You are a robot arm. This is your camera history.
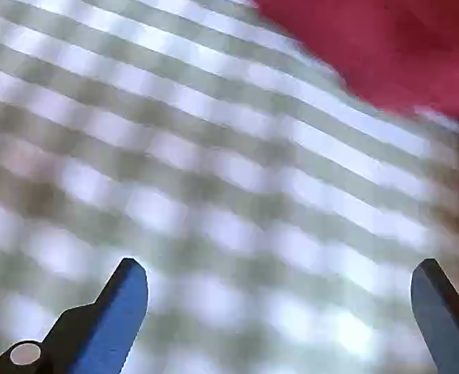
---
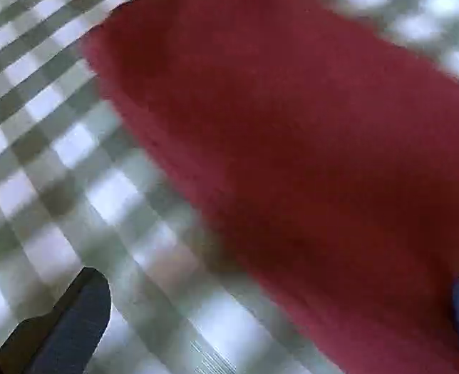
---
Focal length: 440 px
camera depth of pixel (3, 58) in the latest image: 185 mm
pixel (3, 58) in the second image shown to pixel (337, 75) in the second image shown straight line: 153 mm
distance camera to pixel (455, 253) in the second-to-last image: 220 mm
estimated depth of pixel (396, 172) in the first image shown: 236 mm
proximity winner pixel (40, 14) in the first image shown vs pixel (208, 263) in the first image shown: pixel (208, 263) in the first image shown
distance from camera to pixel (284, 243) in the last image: 132 mm
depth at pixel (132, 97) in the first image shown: 216 mm
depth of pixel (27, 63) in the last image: 181 mm
